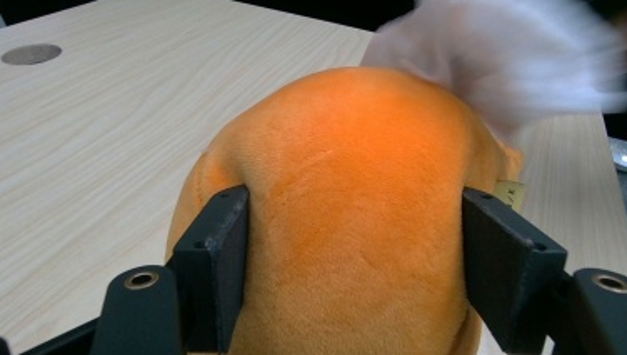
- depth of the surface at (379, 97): 9.6cm
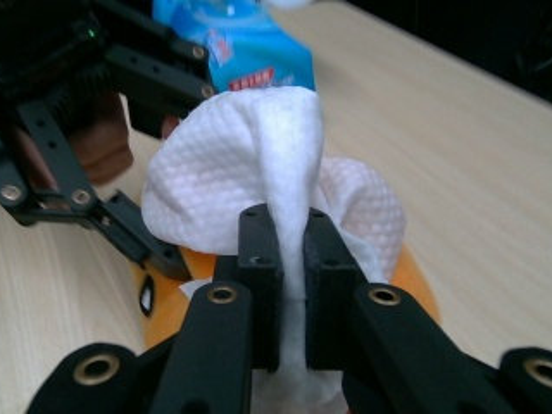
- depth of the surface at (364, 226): 13.0cm
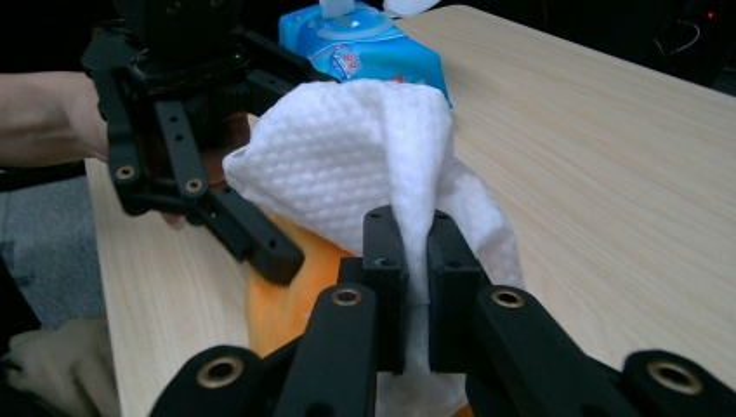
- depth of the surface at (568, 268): 25.3cm
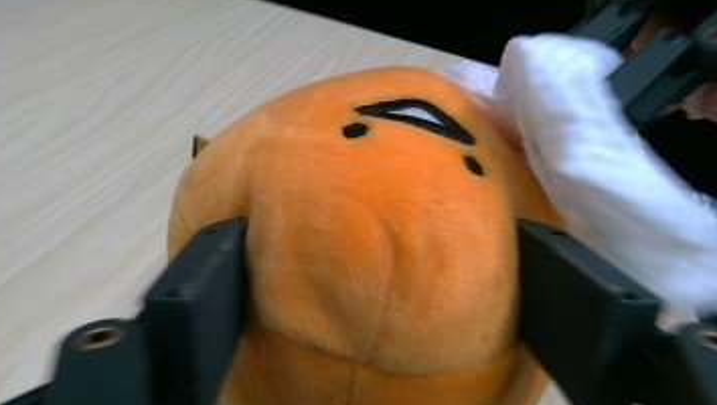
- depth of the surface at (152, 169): 23.6cm
